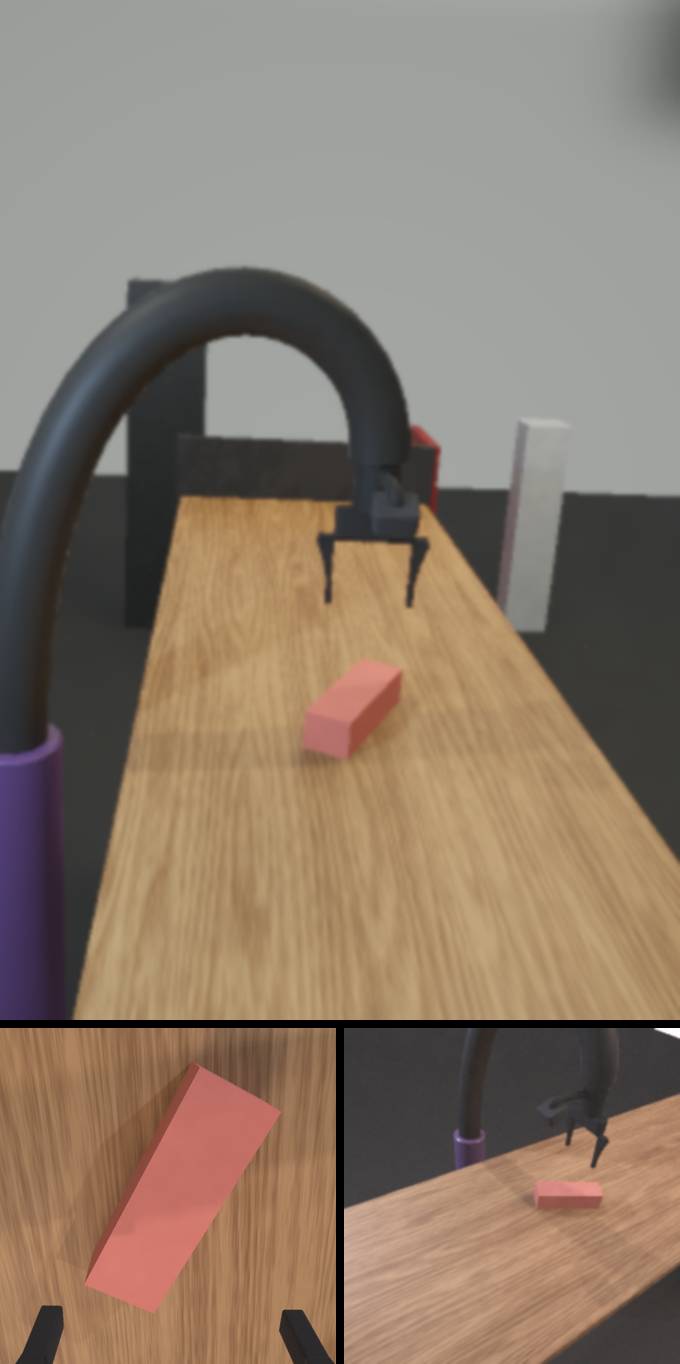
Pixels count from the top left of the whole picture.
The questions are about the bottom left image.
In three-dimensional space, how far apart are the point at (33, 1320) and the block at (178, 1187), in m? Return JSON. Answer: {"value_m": 0.178}
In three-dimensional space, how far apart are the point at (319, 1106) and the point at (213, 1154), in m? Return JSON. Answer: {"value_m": 0.087}
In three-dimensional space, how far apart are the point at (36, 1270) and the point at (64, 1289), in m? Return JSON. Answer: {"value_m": 0.026}
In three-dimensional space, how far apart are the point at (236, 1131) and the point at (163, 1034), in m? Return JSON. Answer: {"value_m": 0.076}
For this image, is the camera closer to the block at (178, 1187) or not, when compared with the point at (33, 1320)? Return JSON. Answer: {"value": true}
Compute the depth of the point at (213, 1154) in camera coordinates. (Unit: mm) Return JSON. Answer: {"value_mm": 225}
